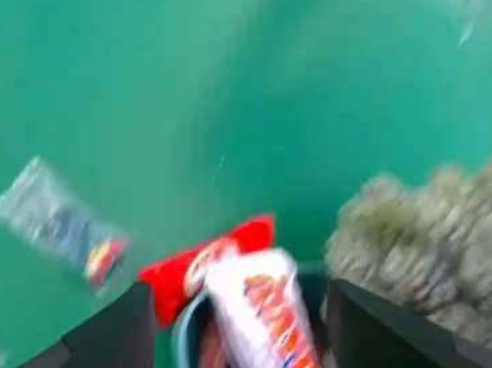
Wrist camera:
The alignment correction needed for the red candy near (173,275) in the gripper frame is 2 centimetres left and 5 centimetres down.
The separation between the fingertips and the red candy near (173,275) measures 13 centimetres.
